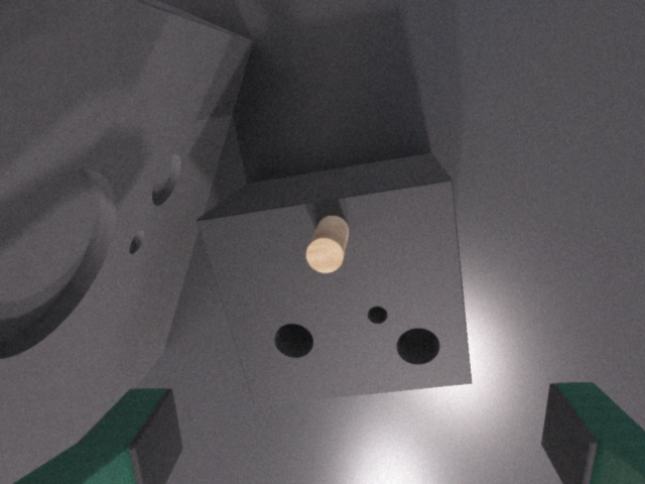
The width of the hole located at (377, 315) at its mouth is 0.008 m.
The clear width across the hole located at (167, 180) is 0.020 m.
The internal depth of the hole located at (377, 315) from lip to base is 0.009 m.
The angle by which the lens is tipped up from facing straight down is 21 degrees.
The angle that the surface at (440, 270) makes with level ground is 0 degrees.
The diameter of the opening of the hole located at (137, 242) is 0.009 m.
